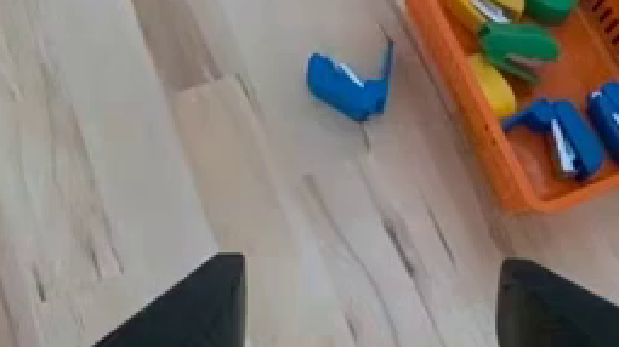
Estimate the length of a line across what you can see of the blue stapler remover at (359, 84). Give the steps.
Real size: about 3.8 cm
Opposite edges: (311, 92), (388, 80)
Size in the image = sqrt((388 - 311)^2 + (92 - 80)^2) = 78 px
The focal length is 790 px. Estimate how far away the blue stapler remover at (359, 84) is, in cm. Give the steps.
Distance from the camera = focal length * real size / size in the image = 790 * 3.8 / 78 = 38.5 cm
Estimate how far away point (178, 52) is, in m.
0.403
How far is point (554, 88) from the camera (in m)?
0.399
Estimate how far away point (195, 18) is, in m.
0.410
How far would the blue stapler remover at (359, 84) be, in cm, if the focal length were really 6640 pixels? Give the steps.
Distance from the camera = focal length * real size / size in the image = 6640 * 3.8 / 78 = 323.5 cm
